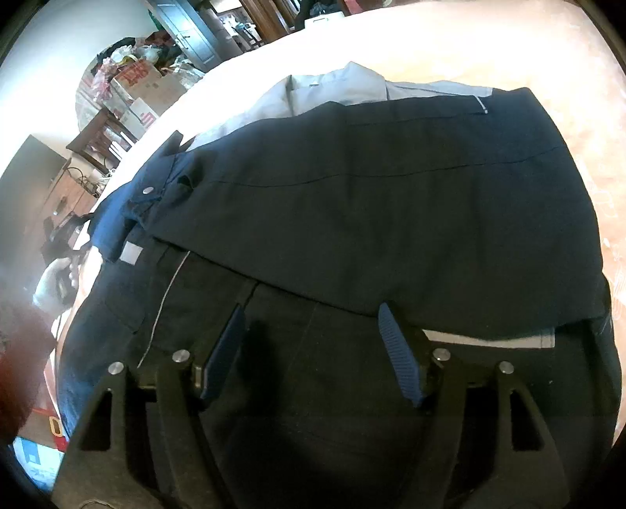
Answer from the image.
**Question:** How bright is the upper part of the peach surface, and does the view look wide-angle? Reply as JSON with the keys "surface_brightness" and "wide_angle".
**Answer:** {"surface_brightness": "very bright", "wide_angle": true}

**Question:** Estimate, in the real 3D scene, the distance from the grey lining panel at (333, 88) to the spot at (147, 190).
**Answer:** 25.5 centimeters

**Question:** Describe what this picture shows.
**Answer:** A dark folded garment with a grey section along its top lies on a pale peach surface in a cluttered room, with two black gripper fingers reaching in from the bottom edge.

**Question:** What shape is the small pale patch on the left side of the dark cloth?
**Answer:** The small pale patch is roughly square.

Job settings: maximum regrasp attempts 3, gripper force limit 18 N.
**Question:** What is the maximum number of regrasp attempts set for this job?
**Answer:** The maximum is 3 regrasp attempts.

